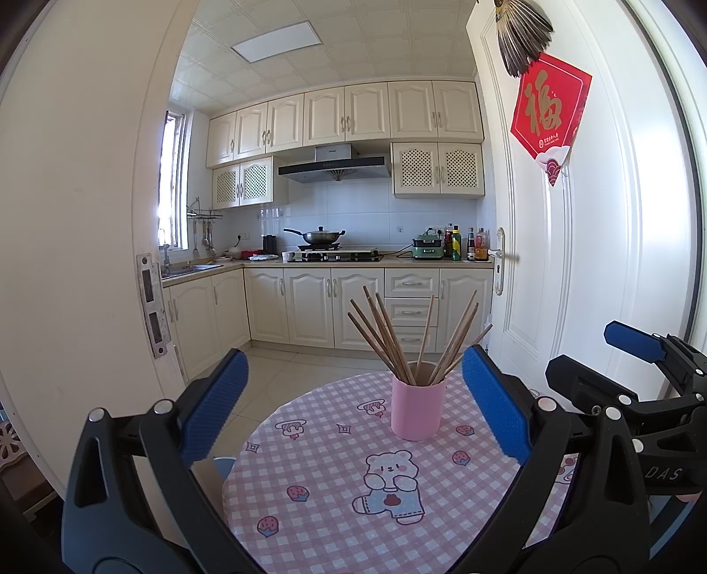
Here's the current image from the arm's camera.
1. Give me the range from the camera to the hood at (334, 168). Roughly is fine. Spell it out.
two hundred two centimetres
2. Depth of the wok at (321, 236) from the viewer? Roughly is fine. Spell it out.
two hundred twenty-six centimetres
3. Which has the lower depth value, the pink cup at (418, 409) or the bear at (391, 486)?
the bear
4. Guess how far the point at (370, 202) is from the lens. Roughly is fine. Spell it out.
two hundred forty-five centimetres
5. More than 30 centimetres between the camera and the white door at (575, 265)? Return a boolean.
true
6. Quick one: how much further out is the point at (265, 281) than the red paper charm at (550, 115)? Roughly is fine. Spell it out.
one hundred seventy-one centimetres
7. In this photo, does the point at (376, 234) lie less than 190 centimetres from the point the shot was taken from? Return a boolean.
false
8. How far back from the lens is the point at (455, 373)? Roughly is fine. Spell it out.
fifty-five centimetres
